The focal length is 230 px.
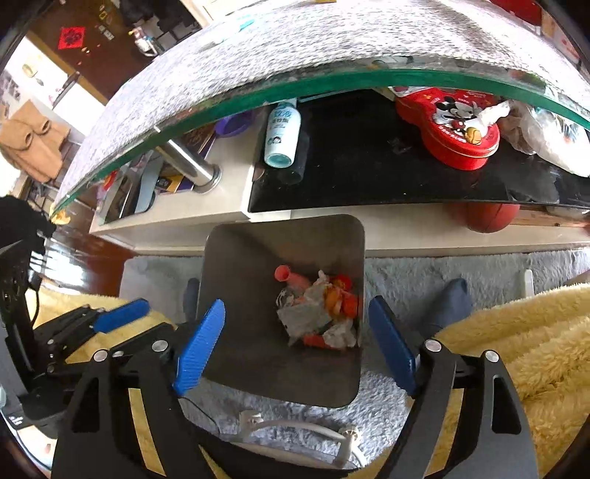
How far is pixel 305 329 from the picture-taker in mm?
392

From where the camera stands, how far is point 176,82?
0.502 ft

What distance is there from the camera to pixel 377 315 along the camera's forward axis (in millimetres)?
97

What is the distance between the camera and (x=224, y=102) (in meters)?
0.108

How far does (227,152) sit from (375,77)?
0.958 ft

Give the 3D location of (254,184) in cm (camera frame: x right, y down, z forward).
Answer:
(-5.4, -7.9, 29.9)

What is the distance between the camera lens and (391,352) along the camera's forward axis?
78mm

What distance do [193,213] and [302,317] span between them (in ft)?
0.848

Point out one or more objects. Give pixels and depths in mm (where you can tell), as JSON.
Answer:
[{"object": "white cable", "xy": [297, 423]}, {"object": "bin", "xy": [258, 254], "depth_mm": 347}, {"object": "red tin", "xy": [454, 125], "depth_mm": 183}, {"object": "wrapper", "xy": [339, 299], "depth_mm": 373}, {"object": "yellow fleece blanket", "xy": [516, 339]}, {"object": "white bottle", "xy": [282, 133], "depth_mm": 264}]

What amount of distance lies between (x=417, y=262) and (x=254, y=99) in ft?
1.305

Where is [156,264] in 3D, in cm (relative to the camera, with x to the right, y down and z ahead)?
(-43.1, 7.0, 61.5)

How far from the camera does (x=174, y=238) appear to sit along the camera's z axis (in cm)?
44.5

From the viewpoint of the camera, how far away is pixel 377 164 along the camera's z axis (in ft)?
0.823

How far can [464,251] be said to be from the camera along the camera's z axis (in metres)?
0.340

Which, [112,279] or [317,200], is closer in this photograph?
[317,200]

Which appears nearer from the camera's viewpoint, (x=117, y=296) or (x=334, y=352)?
(x=334, y=352)

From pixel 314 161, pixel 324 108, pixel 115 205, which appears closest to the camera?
pixel 314 161

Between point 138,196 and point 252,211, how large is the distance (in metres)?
0.267
